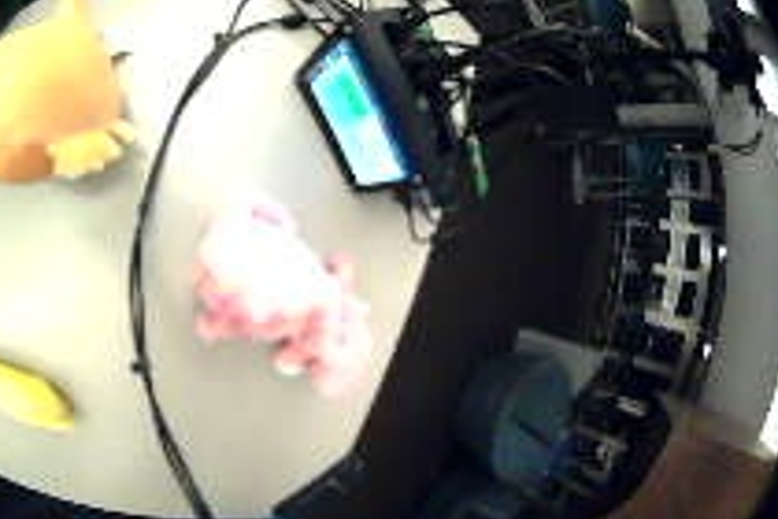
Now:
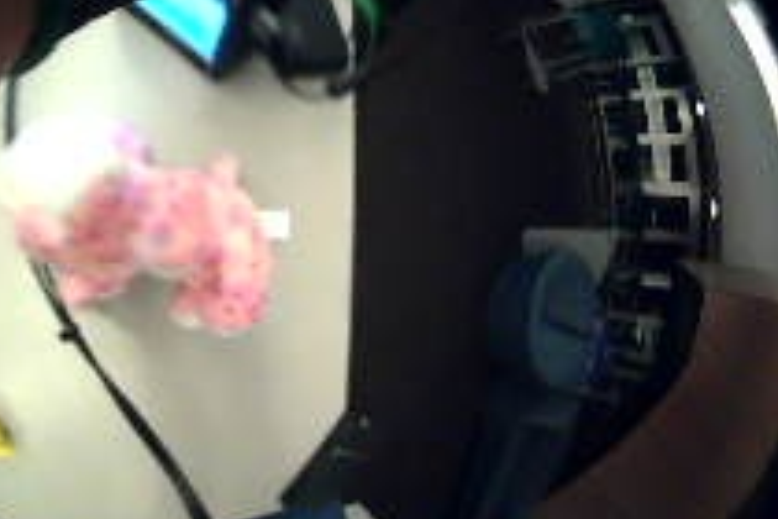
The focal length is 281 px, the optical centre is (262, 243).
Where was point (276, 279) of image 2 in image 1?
[341, 346]
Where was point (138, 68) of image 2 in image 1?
[302, 157]
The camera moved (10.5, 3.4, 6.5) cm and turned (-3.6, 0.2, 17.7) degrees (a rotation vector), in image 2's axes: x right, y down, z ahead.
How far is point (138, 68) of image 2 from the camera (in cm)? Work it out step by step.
Same point in image 1: (302, 157)
Lens distortion: too large to triangulate
Depth ≈ 18.4 cm
